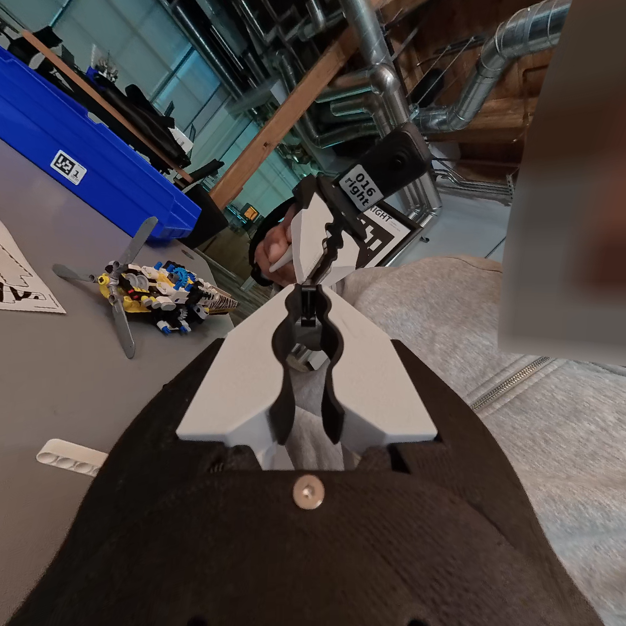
closest between the spot at (329, 310) and the spot at (27, 171): The spot at (329, 310)
lens-to-spot at (249, 165) distance: 2666 mm
range to the spot at (311, 307): 135 mm
